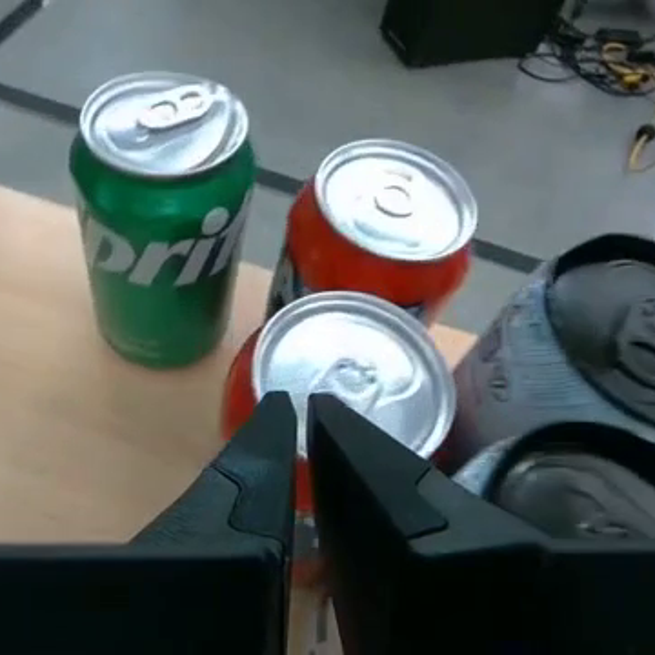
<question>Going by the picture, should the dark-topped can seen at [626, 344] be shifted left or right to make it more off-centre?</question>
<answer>right</answer>
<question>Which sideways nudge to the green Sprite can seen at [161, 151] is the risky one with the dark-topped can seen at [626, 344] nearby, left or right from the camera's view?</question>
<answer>right</answer>
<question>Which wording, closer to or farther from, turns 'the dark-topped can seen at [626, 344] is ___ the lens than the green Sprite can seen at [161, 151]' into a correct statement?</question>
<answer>closer to</answer>
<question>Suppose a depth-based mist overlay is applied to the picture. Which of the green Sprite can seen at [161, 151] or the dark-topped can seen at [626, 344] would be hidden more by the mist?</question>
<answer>the green Sprite can</answer>
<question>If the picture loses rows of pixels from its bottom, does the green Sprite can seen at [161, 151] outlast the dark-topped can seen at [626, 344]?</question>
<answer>yes</answer>
